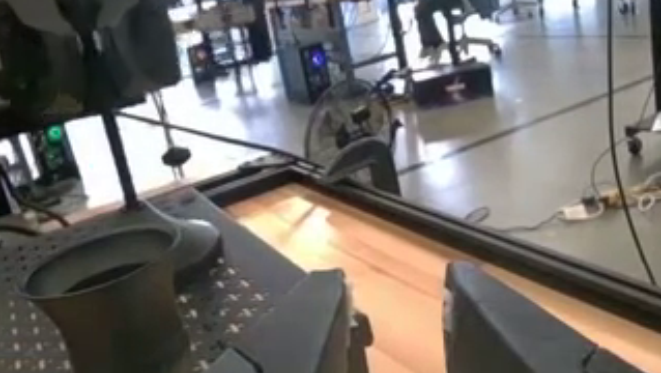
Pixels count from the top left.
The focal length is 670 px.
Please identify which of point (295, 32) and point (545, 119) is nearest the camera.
point (545, 119)

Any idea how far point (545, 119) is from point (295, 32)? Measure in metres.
1.95

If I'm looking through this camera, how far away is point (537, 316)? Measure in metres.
0.08

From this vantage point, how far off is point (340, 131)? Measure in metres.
3.16

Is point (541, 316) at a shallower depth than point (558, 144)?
yes

